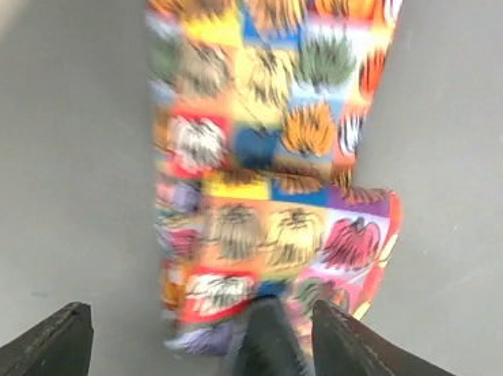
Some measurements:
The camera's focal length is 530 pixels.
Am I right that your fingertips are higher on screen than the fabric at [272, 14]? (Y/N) N.
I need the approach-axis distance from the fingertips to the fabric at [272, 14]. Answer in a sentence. Depth-wise, along the approach, the fabric at [272, 14] lies in front of the fingers by 2.6 inches.
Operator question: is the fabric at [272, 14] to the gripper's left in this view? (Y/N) N
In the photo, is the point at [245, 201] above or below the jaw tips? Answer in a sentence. The point at [245, 201] appears above the jaw tips in the photo.
